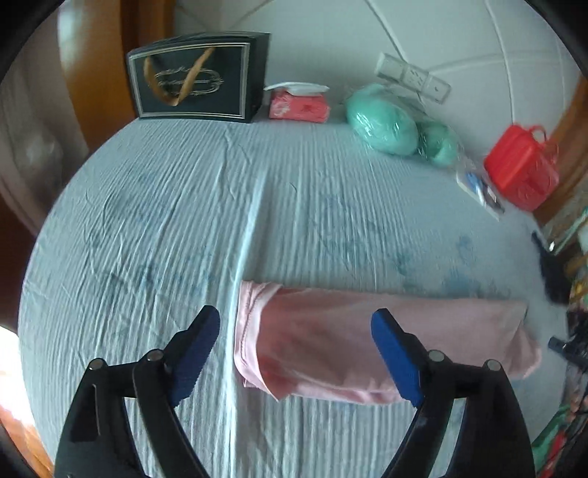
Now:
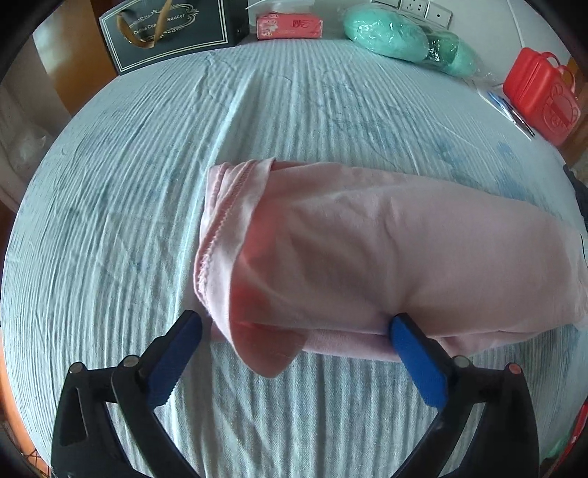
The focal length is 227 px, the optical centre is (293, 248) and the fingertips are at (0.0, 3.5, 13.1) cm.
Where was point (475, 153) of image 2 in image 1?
[431, 257]
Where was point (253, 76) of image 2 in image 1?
[265, 179]
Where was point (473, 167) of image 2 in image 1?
[424, 273]
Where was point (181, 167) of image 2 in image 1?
[215, 271]
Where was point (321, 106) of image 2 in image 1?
[316, 224]
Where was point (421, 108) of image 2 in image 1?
[394, 218]
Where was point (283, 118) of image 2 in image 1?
[288, 237]
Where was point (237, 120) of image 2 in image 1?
[255, 234]
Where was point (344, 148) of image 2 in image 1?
[327, 270]
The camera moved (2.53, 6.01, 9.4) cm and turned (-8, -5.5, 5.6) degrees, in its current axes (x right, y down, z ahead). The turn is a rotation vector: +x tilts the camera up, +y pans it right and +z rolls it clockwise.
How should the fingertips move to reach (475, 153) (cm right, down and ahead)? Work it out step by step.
Same point in image 1: (431, 257)
Lens distortion: too large to triangulate
Depth ~ 17.3 cm
Right of the camera ~ 20.2 cm
Down from the camera ~ -10.6 cm
From the fingertips = (right, down, depth) - fingertips = (20.2, -10.6, 17.3) - (0.0, 3.5, 13.1) = (20.2, -14.1, 4.2) cm
If I closed now, would that point be between the fingertips? no
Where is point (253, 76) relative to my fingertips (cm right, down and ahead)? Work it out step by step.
Same point in image 1: (265, 179)
Lens distortion: too large to triangulate
Depth ~ 20.6 cm
Right of the camera ~ -4.7 cm
Down from the camera ~ -20.1 cm
From the fingertips = (right, down, depth) - fingertips = (-4.7, -20.1, 20.6) - (0.0, 3.5, 13.1) = (-4.7, -23.6, 7.5) cm
If I closed now, would that point be between the fingertips? no
